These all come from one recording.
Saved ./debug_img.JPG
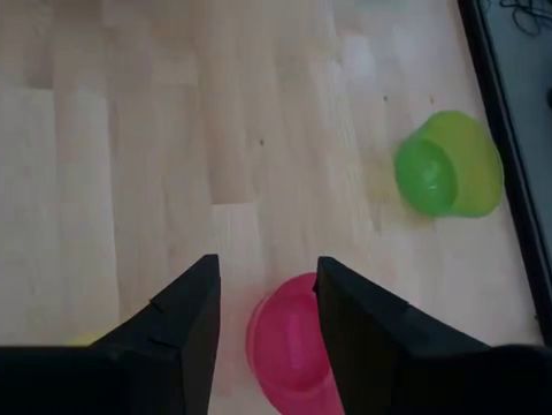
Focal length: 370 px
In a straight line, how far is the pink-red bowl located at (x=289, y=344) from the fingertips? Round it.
about 26 cm
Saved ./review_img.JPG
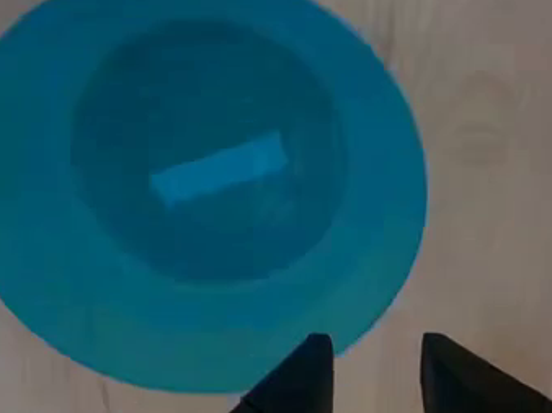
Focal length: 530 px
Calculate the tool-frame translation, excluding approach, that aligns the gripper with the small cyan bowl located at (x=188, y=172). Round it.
left 6 cm, up 2 cm
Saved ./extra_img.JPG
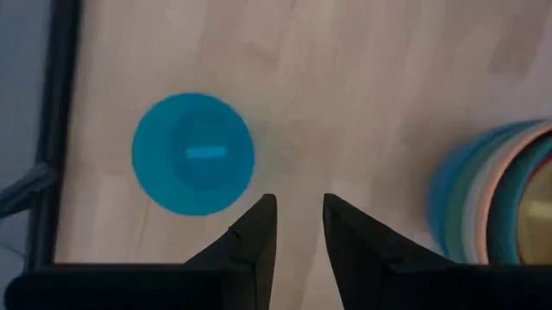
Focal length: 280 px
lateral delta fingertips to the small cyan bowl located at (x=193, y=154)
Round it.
left 10 cm
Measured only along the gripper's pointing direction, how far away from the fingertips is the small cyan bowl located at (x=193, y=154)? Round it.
about 19 cm
